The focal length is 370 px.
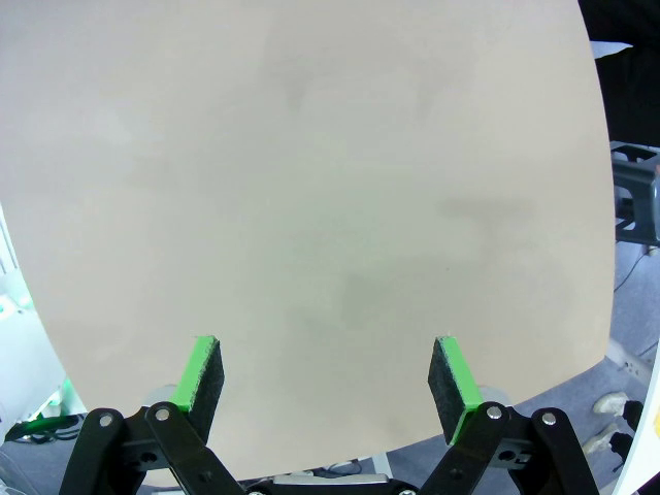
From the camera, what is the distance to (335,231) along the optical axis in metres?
0.293

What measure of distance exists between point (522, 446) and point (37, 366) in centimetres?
56.5

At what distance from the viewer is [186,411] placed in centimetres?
9.1

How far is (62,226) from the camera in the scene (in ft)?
0.870

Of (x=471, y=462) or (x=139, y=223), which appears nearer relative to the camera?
(x=471, y=462)

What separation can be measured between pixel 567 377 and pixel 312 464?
1.020 feet

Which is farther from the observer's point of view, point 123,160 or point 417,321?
point 417,321

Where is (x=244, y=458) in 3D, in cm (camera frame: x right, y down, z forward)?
(-9.2, 21.3, 34.5)

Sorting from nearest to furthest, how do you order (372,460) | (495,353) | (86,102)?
(86,102)
(495,353)
(372,460)

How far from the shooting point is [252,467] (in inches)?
13.77

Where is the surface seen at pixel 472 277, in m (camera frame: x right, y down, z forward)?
(0.125, 0.020, 0.316)

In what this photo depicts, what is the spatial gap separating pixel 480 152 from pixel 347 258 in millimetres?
143

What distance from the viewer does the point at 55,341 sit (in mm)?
291

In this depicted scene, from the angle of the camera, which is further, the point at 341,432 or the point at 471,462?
the point at 341,432

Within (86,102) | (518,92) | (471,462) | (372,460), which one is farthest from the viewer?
(372,460)

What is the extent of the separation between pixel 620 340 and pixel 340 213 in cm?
192.8

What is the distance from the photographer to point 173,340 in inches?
11.91

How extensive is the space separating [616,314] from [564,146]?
64.76 inches

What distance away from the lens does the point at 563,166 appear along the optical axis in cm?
29.7

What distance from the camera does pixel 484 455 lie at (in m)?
0.072

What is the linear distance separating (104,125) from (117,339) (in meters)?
0.189

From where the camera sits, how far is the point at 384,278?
0.307 metres

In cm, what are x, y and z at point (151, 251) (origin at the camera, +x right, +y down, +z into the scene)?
(-14.8, -0.4, 28.0)
